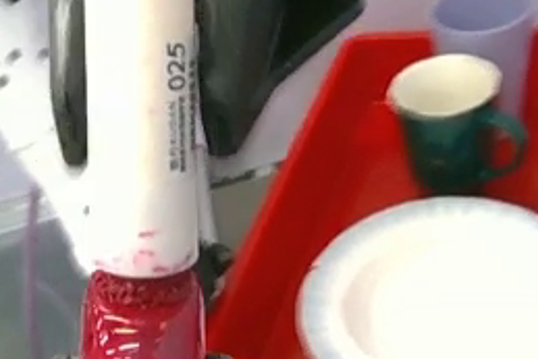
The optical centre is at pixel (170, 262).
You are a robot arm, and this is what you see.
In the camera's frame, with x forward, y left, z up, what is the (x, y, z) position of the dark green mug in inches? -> 26.9, -9.1, 5.6
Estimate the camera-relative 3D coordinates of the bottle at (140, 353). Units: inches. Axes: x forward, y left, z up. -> 4.6, 0.2, -0.5
